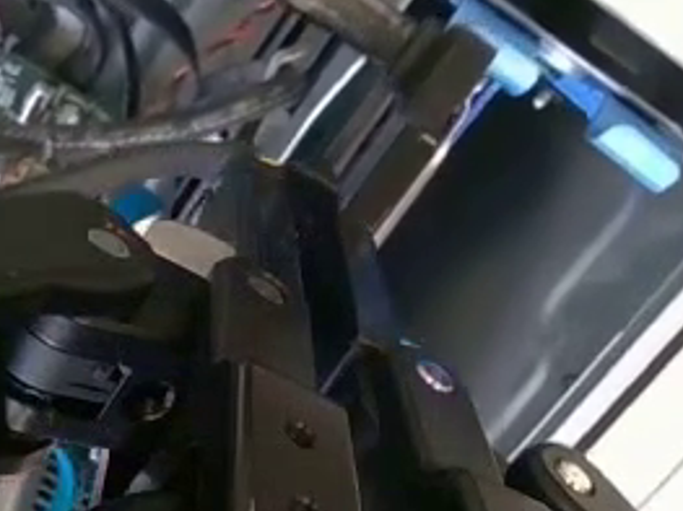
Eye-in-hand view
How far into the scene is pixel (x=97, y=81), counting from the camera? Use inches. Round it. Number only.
12
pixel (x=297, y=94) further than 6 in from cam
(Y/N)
Y
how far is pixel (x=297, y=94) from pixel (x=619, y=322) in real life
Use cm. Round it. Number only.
8
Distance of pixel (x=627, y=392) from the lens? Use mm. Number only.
194
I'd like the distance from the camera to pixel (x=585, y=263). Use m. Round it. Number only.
0.23
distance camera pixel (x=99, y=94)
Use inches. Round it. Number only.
12
